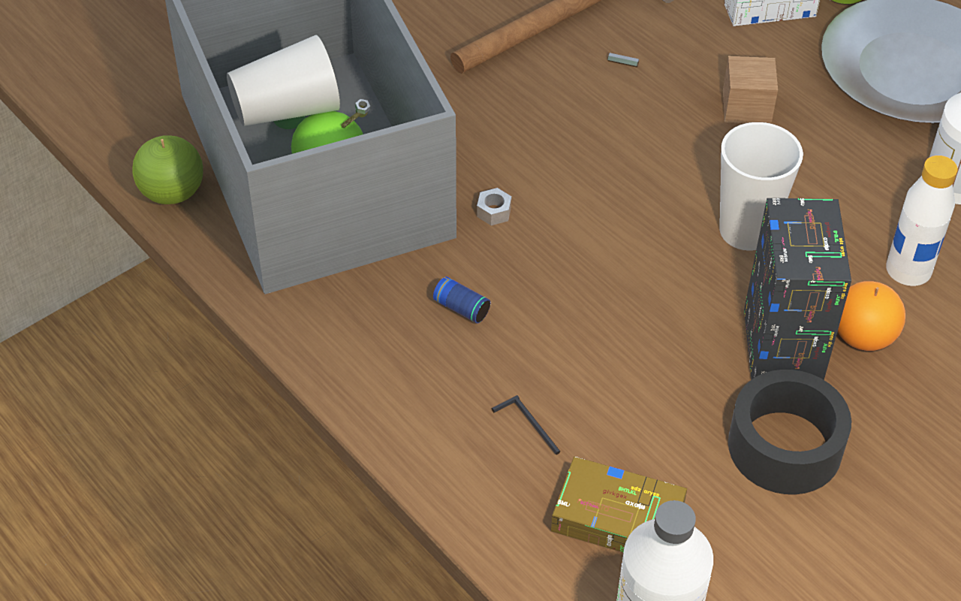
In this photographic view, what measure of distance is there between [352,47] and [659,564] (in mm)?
792

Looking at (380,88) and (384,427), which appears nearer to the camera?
(384,427)

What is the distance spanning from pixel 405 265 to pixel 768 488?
0.420 metres

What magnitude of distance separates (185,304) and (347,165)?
3.588 ft

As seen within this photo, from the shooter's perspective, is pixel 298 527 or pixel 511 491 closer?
pixel 511 491

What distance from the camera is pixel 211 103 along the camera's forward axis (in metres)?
1.578

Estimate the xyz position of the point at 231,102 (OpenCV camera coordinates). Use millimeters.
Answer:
(-267, -212, 1779)

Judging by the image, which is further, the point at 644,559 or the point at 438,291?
the point at 438,291

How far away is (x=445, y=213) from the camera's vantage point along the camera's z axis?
162.8cm

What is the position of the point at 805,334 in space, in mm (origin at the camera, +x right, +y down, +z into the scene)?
(290, 30, 1479)

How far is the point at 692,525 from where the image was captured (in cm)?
123.7

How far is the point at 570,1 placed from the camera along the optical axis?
6.093 ft

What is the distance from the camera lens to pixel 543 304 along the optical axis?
1.608 metres

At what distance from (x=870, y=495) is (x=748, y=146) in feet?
1.207

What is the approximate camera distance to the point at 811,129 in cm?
176.4

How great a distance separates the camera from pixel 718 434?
1512 millimetres

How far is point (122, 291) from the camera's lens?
101.37 inches
